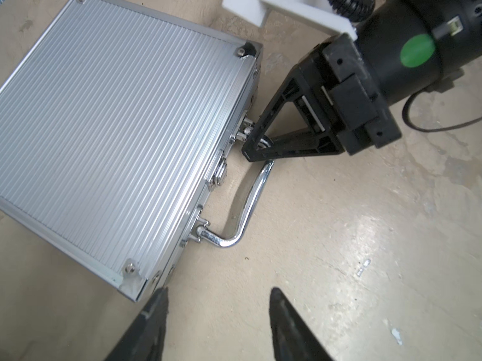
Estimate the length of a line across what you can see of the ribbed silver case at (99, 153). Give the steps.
Actual span ≈ 19.9 cm
Edges: (42, 237), (189, 22)
Span in the image = √((189 − 42)² + (237 − 22)²) = 260 px
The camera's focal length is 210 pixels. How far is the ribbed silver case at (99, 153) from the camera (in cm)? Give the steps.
Depth = focal length × actual span / span in the image = 210 × 19.9 / 260 = 16.1 cm
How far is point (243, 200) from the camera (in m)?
0.205
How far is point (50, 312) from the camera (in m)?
0.195
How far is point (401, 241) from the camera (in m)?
0.184
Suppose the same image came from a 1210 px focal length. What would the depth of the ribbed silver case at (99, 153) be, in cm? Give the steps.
Depth = focal length × actual span / span in the image = 1210 × 19.9 / 260 = 92.6 cm
